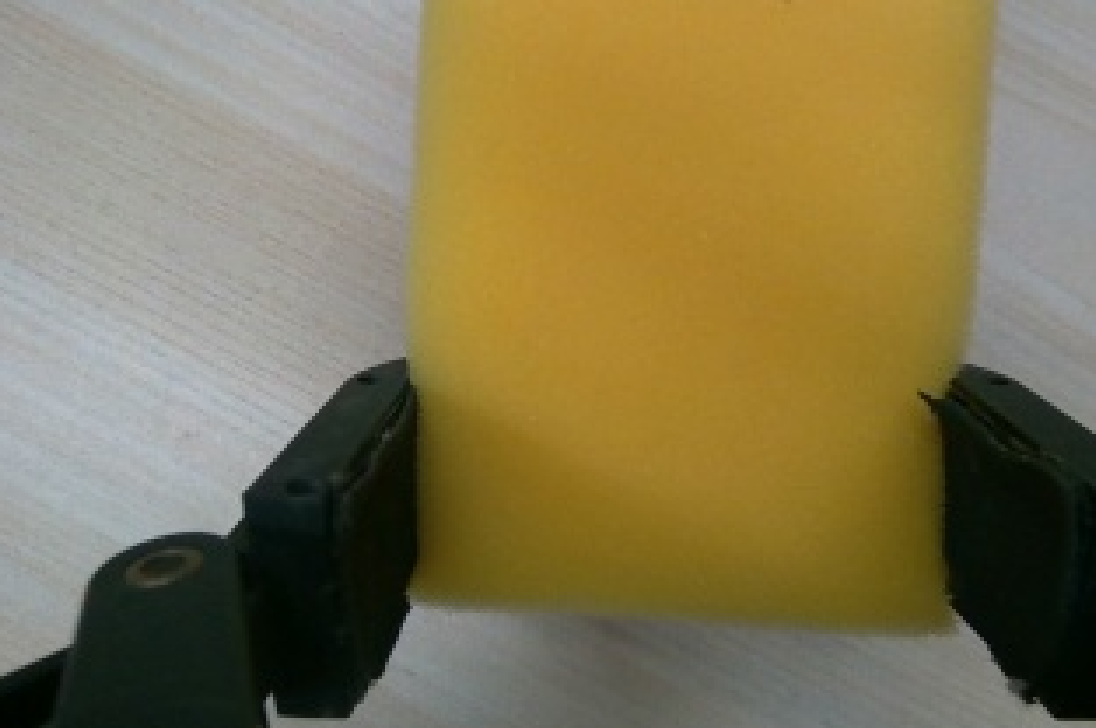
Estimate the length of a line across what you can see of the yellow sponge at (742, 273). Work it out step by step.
True span ≈ 6.8 cm
Endpoints: (413, 254), (969, 287)
Span in pixels = √((969 − 413)² + (287 − 254)²) = 557 px
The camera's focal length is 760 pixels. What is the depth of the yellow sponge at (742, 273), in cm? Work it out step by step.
Distance from the camera = focal length × true span / span in pixels = 760 × 6.8 / 557 = 9.3 cm
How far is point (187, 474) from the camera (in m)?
0.140
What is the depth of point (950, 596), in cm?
8.9
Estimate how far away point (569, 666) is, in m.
0.139
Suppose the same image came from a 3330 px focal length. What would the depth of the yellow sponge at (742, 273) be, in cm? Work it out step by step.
Distance from the camera = focal length × true span / span in pixels = 3330 × 6.8 / 557 = 40.7 cm
